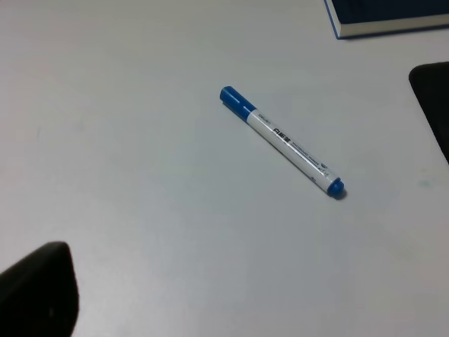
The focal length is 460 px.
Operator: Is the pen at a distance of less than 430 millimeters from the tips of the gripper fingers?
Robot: Yes
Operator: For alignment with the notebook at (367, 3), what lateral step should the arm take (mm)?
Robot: 122 millimeters to the right
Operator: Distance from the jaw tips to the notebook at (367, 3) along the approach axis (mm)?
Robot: 396 millimeters
